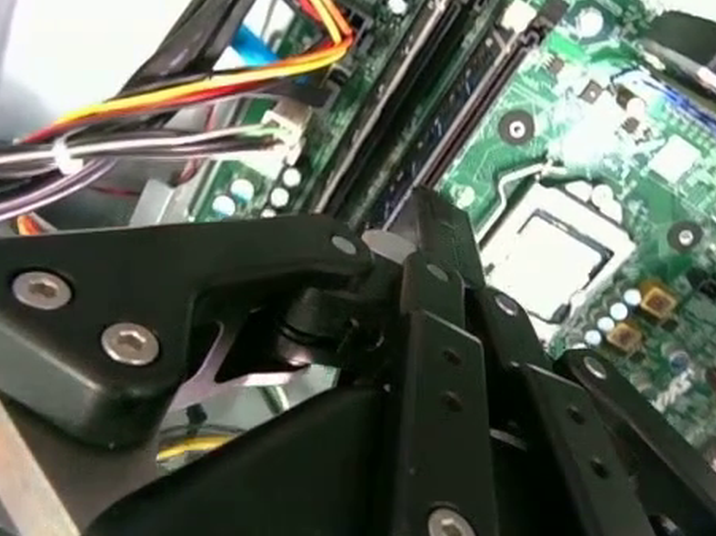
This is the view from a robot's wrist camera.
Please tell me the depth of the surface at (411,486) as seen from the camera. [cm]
Depth: 6.8 centimetres.
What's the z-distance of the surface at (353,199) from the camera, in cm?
21.9 centimetres.
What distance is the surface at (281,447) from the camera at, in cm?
7.5 centimetres from the camera.
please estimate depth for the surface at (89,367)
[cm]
I'd estimate 6.9 centimetres.
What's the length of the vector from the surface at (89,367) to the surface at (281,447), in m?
Best guess: 0.023 metres.
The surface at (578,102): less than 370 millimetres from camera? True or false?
true
